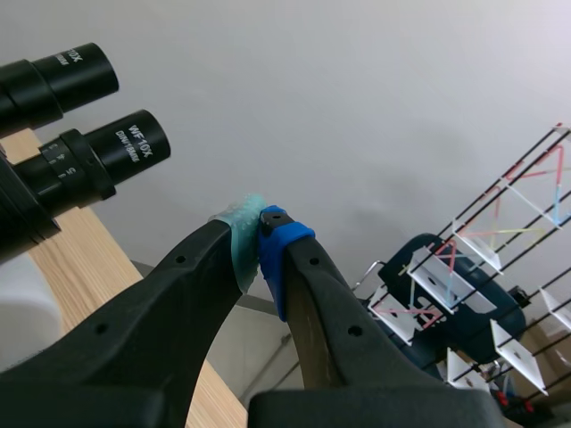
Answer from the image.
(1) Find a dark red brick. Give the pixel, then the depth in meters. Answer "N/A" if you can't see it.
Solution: N/A
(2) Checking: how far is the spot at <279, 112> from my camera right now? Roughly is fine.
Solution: 1.03 m
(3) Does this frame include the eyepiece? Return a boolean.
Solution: true
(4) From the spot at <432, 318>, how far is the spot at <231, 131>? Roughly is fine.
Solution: 0.82 m
